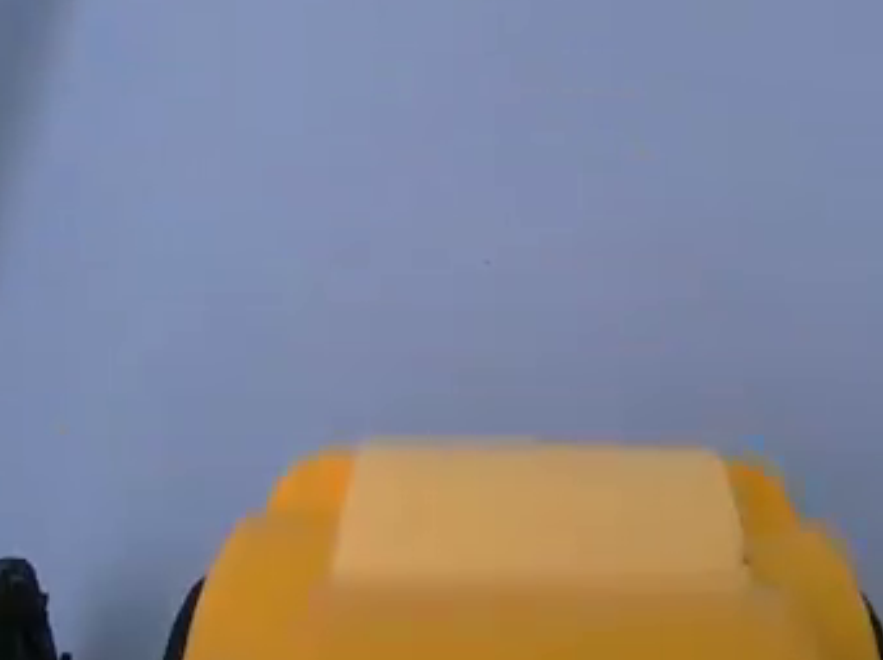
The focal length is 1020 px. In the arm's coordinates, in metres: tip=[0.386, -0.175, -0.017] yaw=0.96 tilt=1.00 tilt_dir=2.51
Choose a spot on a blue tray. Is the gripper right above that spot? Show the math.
Blue tray: at (614, 73)
Going straight down, the gripper lands at: (541, 647)
Gap right in the picture: about 0.011 m
Gap up in the picture: about 0.080 m
Picture right, in the arm's axes = (cos(yaw), sin(yaw)) = (cos(0.96), sin(0.96)) = (0.574, 0.819)
Picture up, in the arm's axes = (-sin(yaw), cos(yaw)) = (-0.819, 0.574)
Move = gap right * picture right + gap up * picture up = 0.011 * (0.574, 0.819) + 0.080 * (-0.819, 0.574) = (-0.059, 0.055) m
Target = tip + move = (0.386, -0.175) + (-0.059, 0.055) = (0.327, -0.120) m
Distance to move = sqrt((-0.059)^2 + 0.055^2) = 0.081 m
Lined up (within 0.02 m)? 0.081 >= 0.02, so no
